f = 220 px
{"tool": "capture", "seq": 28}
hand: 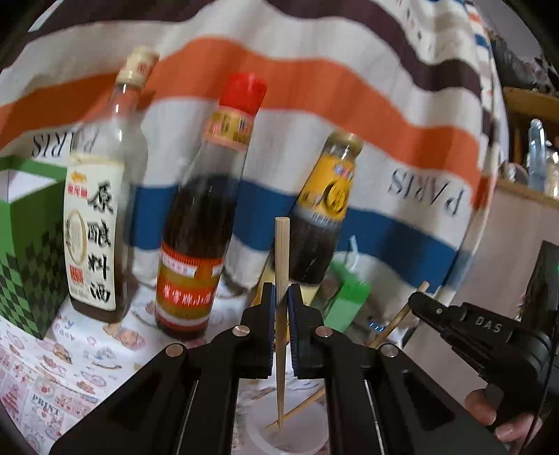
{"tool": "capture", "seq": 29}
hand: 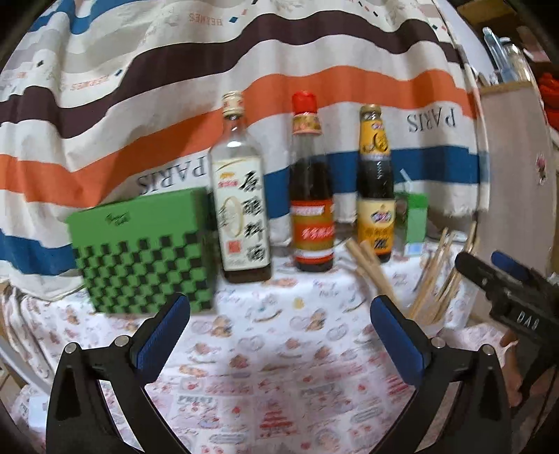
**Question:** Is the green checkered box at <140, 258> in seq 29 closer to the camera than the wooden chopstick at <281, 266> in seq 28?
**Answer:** No.

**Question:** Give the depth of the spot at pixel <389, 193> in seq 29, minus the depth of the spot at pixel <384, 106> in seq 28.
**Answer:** 8.5 centimetres.

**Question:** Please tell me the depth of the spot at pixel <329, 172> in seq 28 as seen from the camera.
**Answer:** 18.1 centimetres.

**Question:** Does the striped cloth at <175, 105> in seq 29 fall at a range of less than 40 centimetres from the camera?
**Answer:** Yes.

